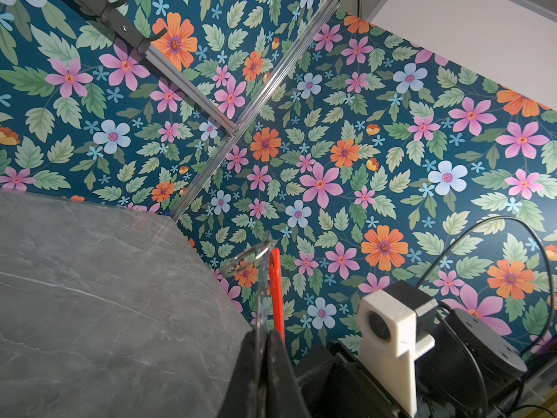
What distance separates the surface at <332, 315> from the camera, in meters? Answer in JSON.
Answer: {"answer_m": 0.712}
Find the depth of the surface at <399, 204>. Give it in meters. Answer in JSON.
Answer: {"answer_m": 0.690}
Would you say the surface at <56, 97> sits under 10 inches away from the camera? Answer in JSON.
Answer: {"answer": false}
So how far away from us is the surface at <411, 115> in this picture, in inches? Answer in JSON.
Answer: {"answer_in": 28.0}
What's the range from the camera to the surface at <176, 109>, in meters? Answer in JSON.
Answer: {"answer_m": 0.662}
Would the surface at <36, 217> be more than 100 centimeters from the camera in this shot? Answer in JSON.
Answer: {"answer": false}
